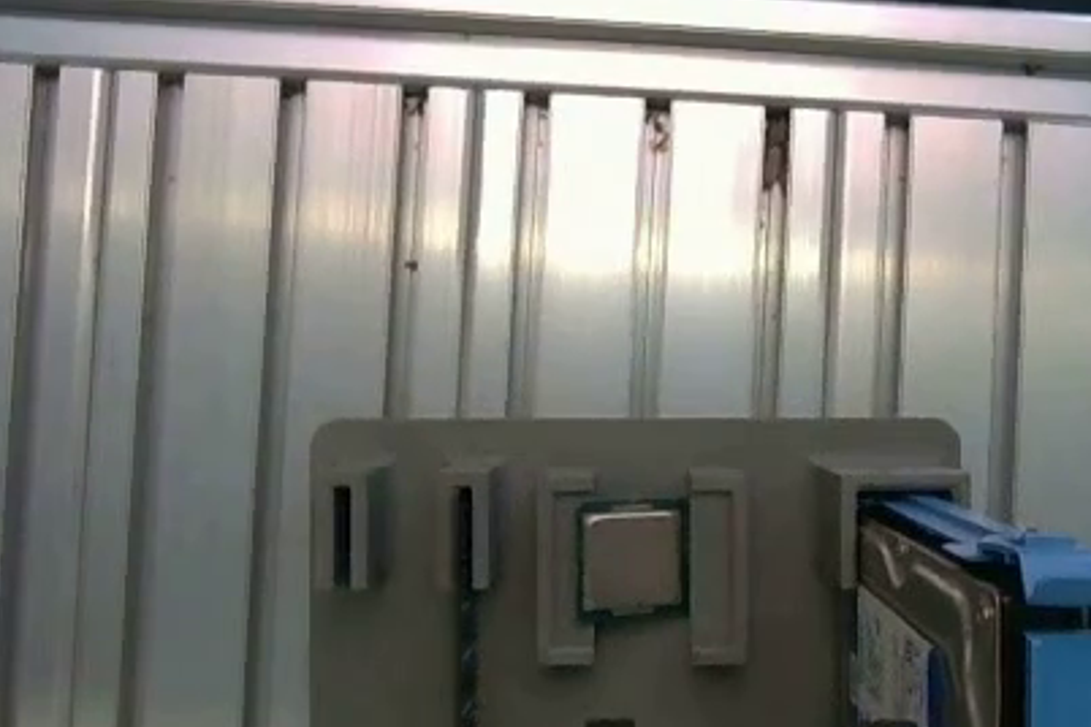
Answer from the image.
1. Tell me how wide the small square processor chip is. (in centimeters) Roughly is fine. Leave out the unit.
3
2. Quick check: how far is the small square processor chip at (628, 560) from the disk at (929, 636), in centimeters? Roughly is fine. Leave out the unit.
12
